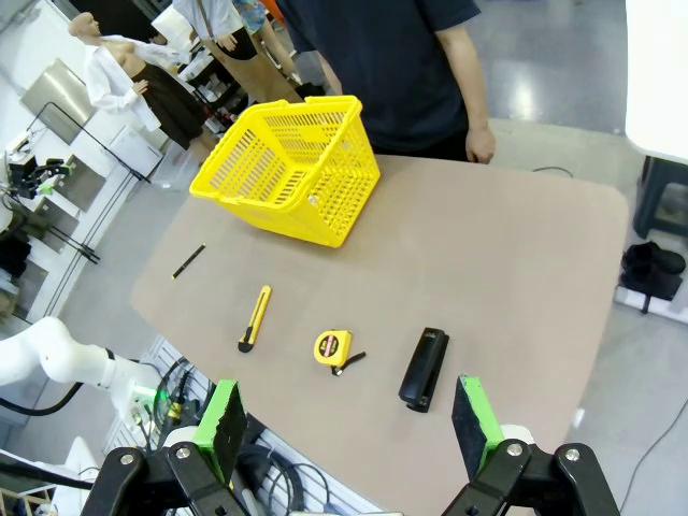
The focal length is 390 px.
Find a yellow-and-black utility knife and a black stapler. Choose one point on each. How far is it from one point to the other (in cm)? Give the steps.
Yellow-and-black utility knife: at (254, 318), depth ≈ 76.7 cm
Black stapler: at (424, 367), depth ≈ 51.8 cm
Gap across the image ≈ 29.2 cm
Depth gap = 76.7 − 51.8 = 24.9 cm
Total distance = √(gap across the image² + depth gap²) = √(29.2² + 24.9²) = 38.4 cm
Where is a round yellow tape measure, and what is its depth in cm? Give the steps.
Pixel: (332, 349)
Edges: (323, 332), (347, 365)
Apparent size = √((347 − 323)² + (365 − 332)²) = 41 px
Actual size ≈ 6.9 cm
Depth = focal length × actual size / apparent size = 390 × 6.9 / 41 = 65.6 cm
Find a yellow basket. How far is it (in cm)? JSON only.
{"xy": [288, 166], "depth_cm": 94.6}
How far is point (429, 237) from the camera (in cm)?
66.9
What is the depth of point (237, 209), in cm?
76.5
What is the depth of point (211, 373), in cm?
76.8
